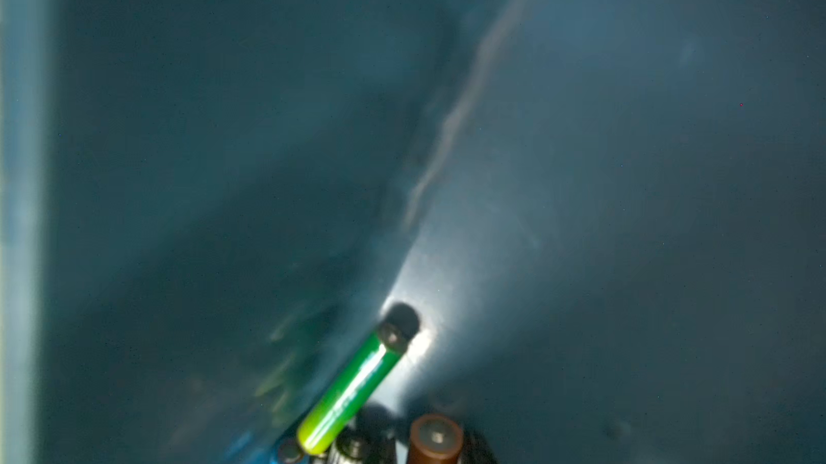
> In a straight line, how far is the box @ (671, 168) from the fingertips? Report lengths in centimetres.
8.7
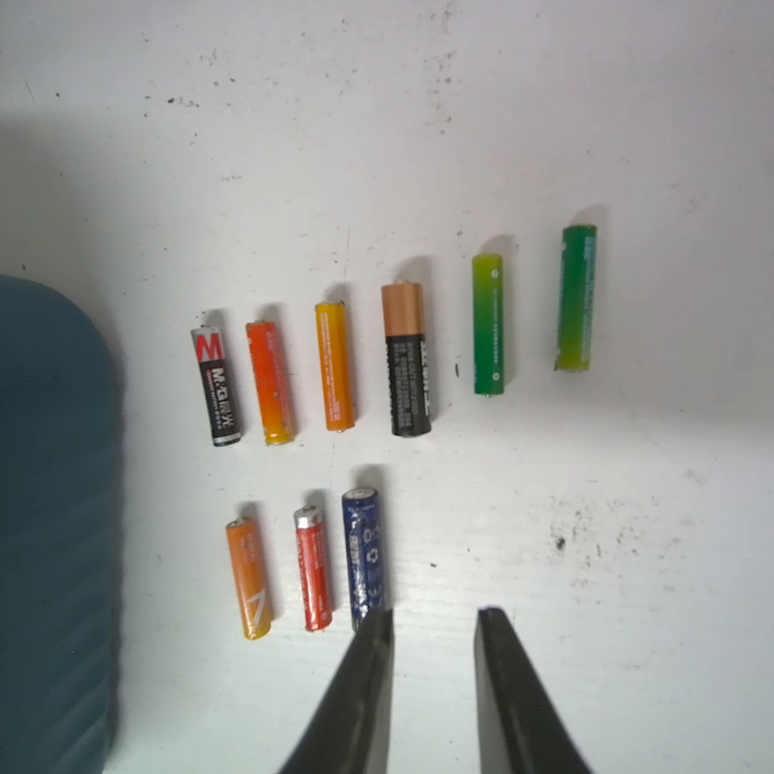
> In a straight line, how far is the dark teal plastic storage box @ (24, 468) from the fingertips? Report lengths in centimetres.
12.4
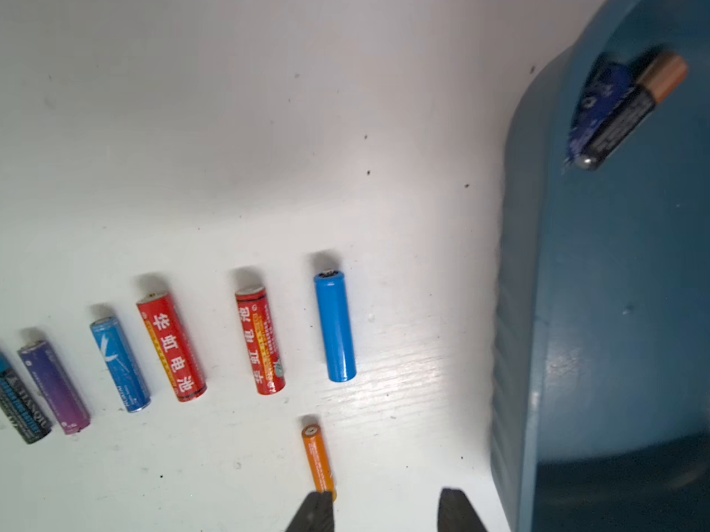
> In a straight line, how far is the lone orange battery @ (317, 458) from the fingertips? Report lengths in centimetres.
10.8
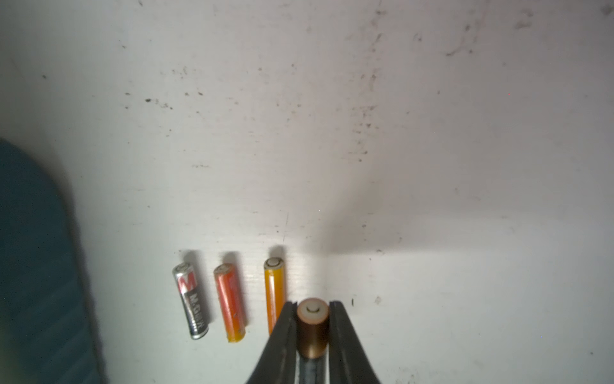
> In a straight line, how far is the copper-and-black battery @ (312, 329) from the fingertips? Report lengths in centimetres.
1.6
